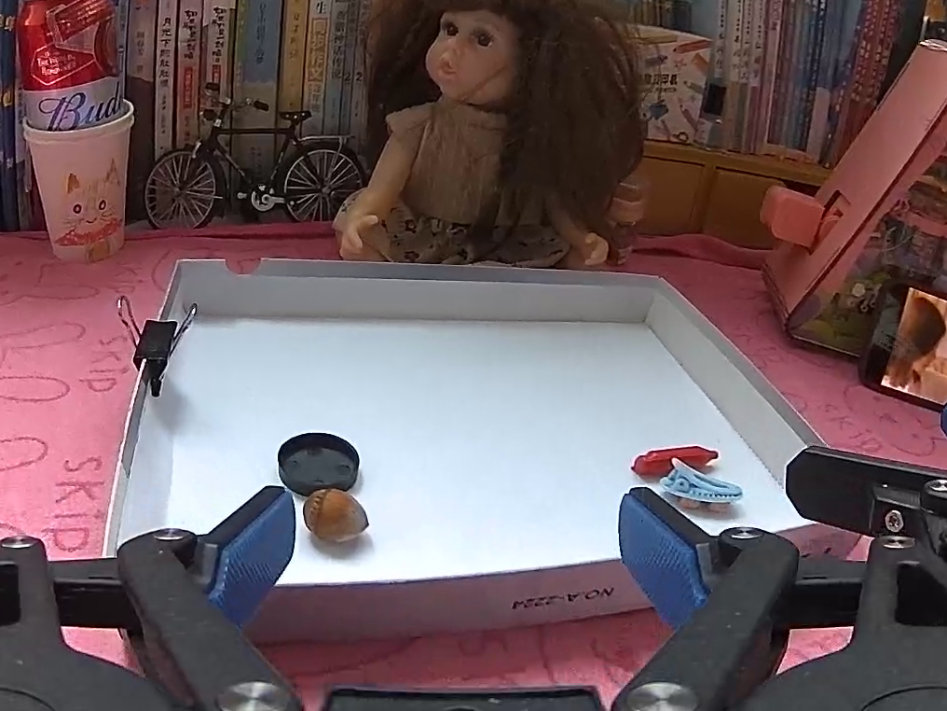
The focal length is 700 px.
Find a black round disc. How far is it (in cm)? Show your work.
Pixel: (313, 460)
Edges: (279, 467), (358, 458)
Size in pixels = √((358 - 279)² + (467 - 458)²) = 80 px
Physical size ≈ 3.4 cm
Distance = focal length × physical size / size in pixels = 700 × 3.4 / 80 = 29.8 cm
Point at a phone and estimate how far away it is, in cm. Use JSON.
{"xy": [929, 351], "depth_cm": 41.4}
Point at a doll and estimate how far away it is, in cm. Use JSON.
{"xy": [504, 76], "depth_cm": 41.5}
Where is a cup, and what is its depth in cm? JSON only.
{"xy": [80, 165], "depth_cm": 38.2}
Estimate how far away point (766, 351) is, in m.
0.45
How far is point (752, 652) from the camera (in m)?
0.07
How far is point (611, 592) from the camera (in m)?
0.23
